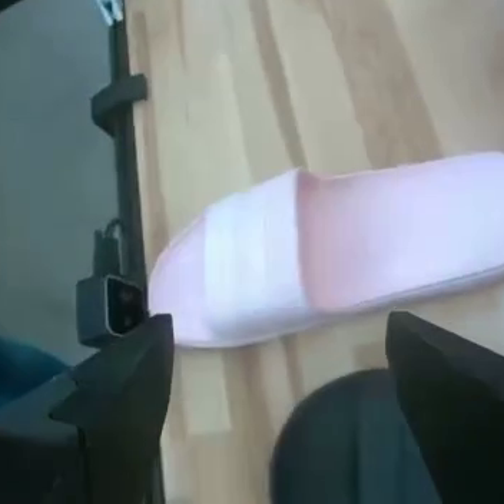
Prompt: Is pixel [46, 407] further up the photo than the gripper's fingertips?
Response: no

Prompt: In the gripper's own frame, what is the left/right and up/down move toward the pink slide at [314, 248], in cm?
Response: right 3.6cm, down 4.9cm

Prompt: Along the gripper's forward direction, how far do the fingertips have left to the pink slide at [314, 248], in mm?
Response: 184mm

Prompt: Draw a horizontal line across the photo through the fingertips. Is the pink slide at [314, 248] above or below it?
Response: above

